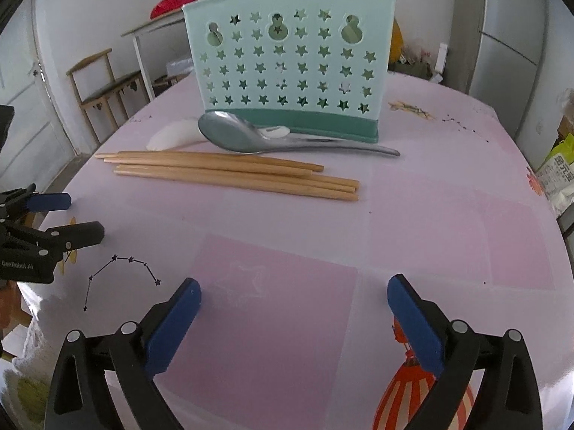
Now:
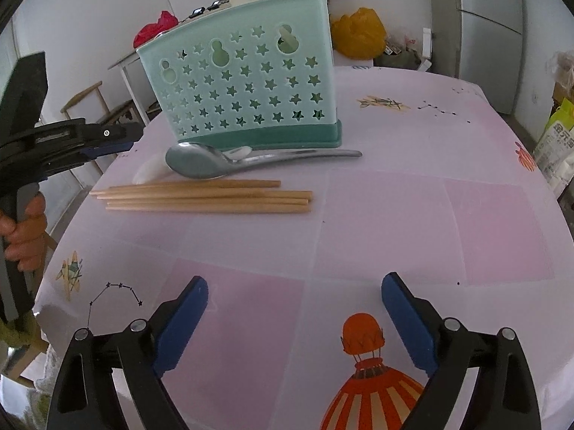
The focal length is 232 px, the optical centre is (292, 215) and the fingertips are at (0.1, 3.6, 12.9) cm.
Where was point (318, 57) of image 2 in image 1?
[378, 54]
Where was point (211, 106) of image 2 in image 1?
[254, 79]
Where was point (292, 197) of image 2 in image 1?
[339, 184]
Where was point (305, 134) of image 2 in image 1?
[346, 125]
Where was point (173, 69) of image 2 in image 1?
[221, 33]
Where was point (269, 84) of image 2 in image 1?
[322, 68]
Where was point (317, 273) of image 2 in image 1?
[368, 262]
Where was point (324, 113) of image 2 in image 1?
[370, 108]
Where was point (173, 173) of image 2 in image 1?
[199, 143]
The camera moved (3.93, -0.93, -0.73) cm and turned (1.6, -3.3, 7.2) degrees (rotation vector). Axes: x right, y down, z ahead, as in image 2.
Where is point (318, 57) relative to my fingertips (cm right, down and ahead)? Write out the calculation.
In image 1: (378, 54)
Lens distortion: too large to triangulate
Depth ≈ 14.7 cm
Right of the camera ≈ 2.0 cm
Down from the camera ≈ -12.2 cm
From the fingertips = (right, down, depth) − fingertips = (2.0, -12.2, 14.7) − (0.1, 3.6, 12.9) = (1.9, -15.8, 1.8) cm
Is that point where the fingertips would close? no
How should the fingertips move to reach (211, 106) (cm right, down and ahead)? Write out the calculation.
In image 1: (254, 79)
Lens distortion: too large to triangulate
Depth ≈ 19.7 cm
Right of the camera ≈ -7.8 cm
Down from the camera ≈ -10.6 cm
From the fingertips = (right, down, depth) − fingertips = (-7.8, -10.6, 19.7) − (0.1, 3.6, 12.9) = (-7.9, -14.2, 6.8) cm
Is that point where the fingertips would close? no
